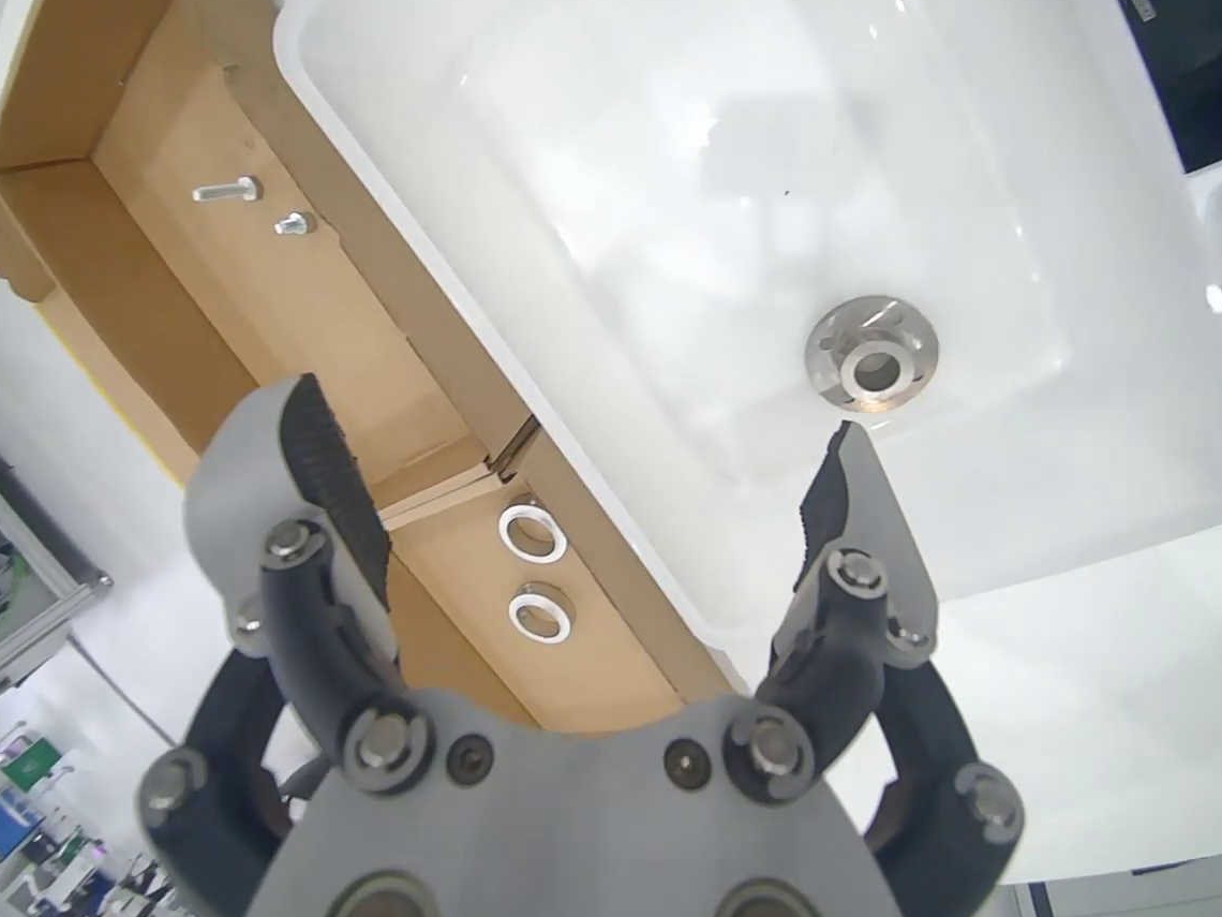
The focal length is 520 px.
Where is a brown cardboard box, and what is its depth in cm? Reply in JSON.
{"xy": [145, 87], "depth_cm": 30.2}
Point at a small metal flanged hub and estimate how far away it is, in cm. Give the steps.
Location: (874, 350)
Edge pixels: (826, 399), (916, 309)
Apparent size = √((916 − 826)² + (399 − 309)²) = 127 px
Physical size ≈ 5.4 cm
Distance = focal length × physical size / apparent size = 520 × 5.4 / 127 = 22.1 cm
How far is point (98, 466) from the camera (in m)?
1.865
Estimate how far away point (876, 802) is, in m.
0.366
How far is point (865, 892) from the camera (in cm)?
4.8
